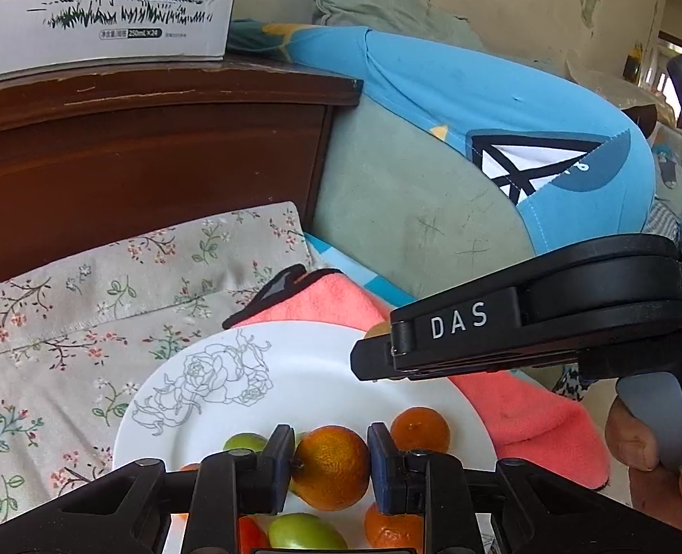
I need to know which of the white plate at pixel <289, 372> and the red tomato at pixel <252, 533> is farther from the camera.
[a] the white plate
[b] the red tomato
[a] the white plate
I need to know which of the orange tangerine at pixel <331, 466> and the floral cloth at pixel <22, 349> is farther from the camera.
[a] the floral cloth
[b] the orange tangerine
[a] the floral cloth
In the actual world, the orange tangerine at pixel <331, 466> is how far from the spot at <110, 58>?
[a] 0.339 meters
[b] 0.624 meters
[a] 0.339 meters
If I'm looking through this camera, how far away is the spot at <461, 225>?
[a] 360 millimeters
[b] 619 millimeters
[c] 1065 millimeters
[a] 360 millimeters
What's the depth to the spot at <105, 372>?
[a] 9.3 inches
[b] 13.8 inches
[a] 9.3 inches
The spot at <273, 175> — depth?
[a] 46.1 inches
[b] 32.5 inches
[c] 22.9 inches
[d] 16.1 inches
[d] 16.1 inches
